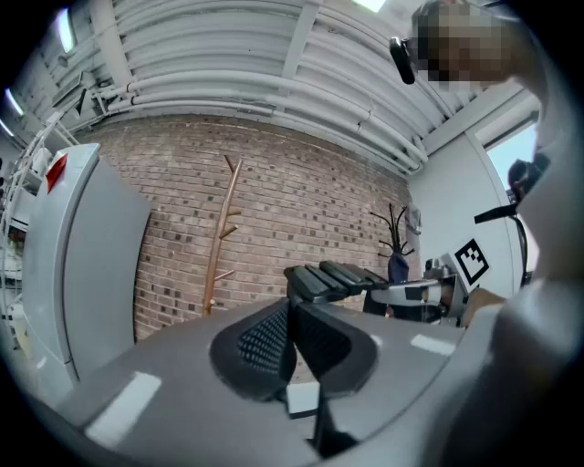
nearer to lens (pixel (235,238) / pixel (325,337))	pixel (325,337)
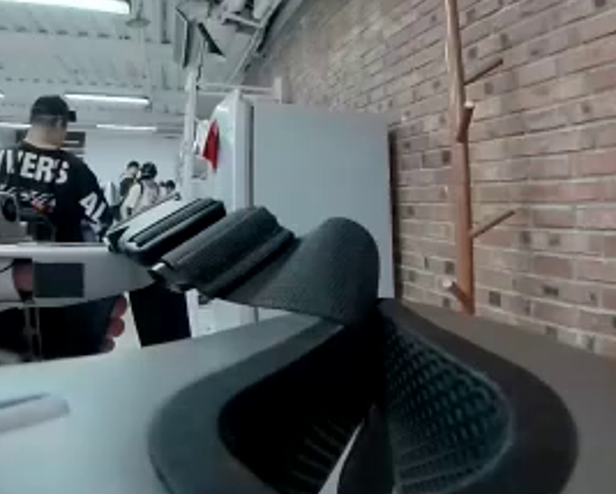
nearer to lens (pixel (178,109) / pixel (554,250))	pixel (554,250)
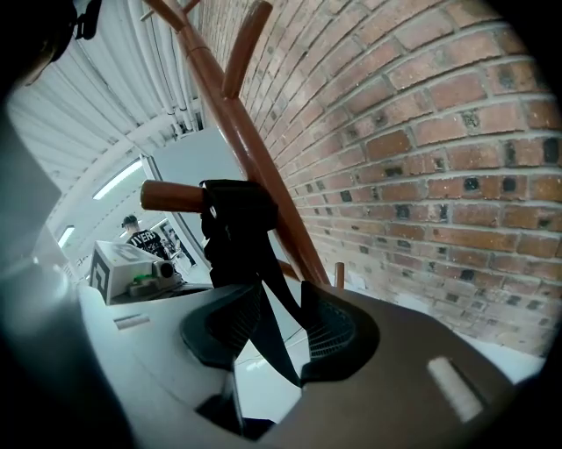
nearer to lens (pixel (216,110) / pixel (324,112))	pixel (216,110)
